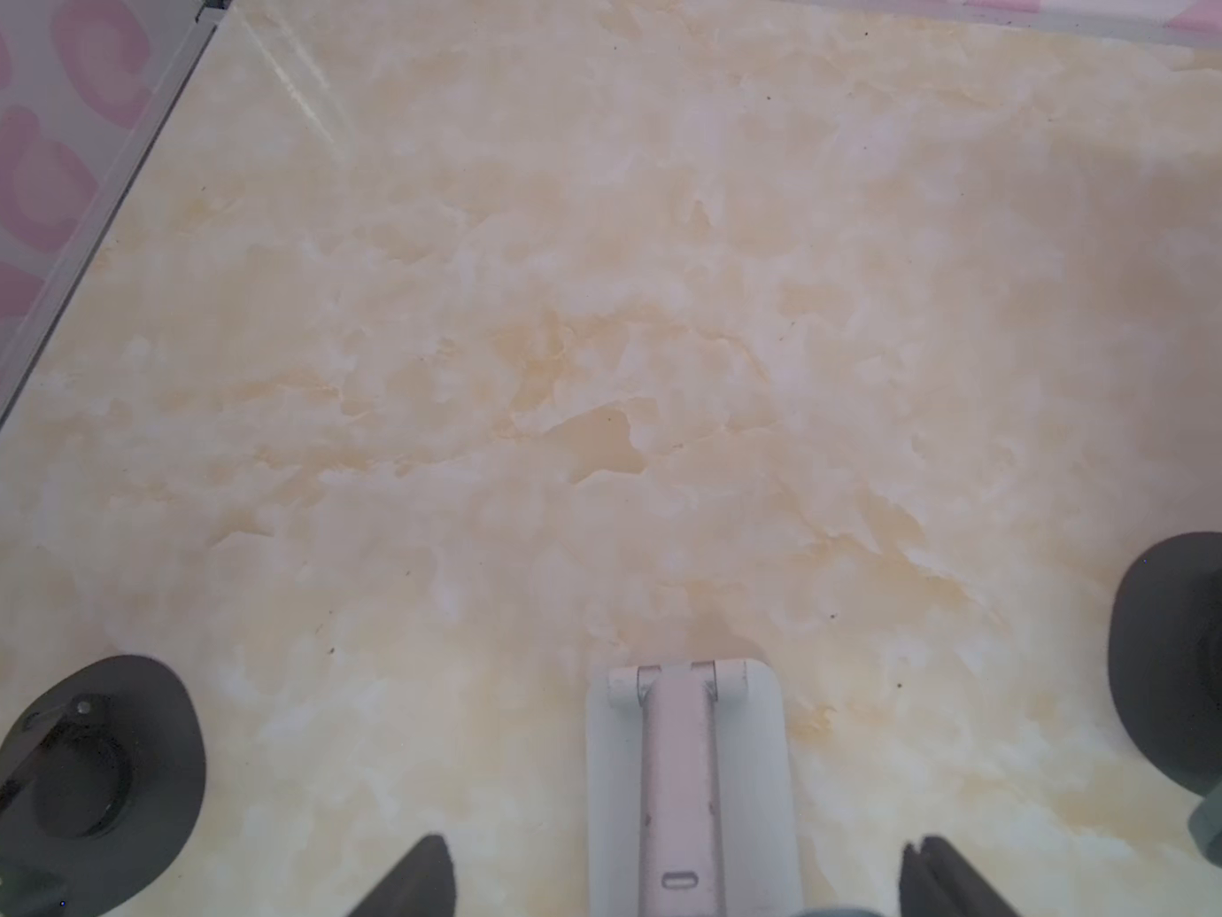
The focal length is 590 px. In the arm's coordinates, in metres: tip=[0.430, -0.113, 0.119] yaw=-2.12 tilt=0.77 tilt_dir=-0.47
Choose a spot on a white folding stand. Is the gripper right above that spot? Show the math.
White folding stand: pixel (680, 783)
Where the gripper would land: (671, 875)
Error right in the image ≈ -0.002 m
Error up in the image ≈ 0.008 m
Image right, in the arm's axes = (cos(yaw), sin(yaw)) = (cos(-2.12), sin(-2.12)) = (-0.522, -0.853)
Image up, in the arm's axes = (-sin(yaw), cos(yaw)) = (0.853, -0.522)
Move = error right × image right + error up × image up = -0.002 × (-0.522, -0.853) + 0.008 × (0.853, -0.522) = (0.008, -0.002) m
Target = tip + move = (0.430, -0.113) + (0.008, -0.002) = (0.438, -0.115) m
Length of the move = √(0.008² + (-0.002)²) = 0.008 m
Lined up (within 0.02 m)? 0.008 < 0.02, so yes
